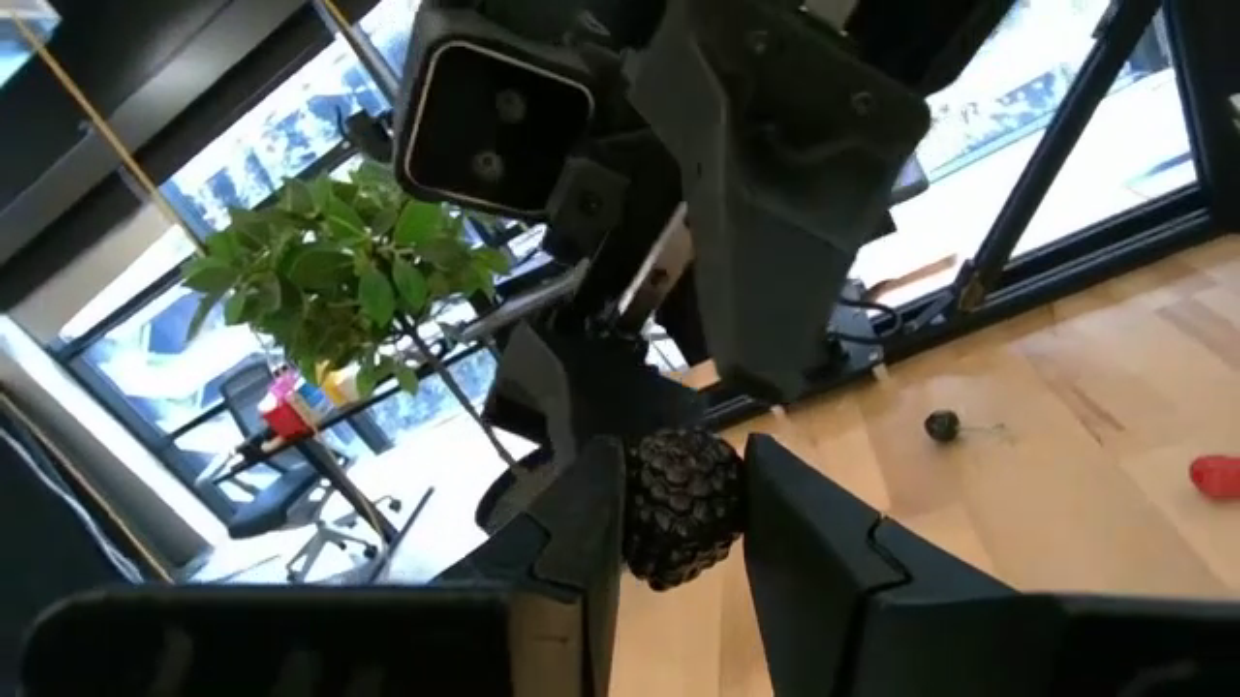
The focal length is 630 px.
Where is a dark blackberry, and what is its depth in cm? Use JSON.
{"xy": [686, 467], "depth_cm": 10.3}
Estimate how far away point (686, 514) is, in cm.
10.0
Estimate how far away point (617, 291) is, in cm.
18.7
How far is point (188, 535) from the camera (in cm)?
416.3
